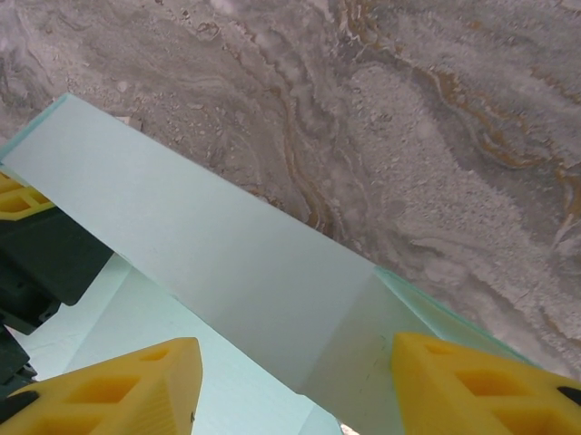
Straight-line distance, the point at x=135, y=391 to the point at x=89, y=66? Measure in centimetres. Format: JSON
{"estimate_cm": 36.1}

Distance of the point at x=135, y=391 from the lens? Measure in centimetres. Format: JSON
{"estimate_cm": 6.5}

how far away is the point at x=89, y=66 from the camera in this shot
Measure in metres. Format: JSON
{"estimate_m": 0.334}

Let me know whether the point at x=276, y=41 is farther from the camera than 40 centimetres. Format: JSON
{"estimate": false}

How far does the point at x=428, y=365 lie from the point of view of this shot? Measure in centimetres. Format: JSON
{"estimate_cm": 7.2}

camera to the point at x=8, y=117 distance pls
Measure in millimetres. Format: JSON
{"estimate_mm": 364}

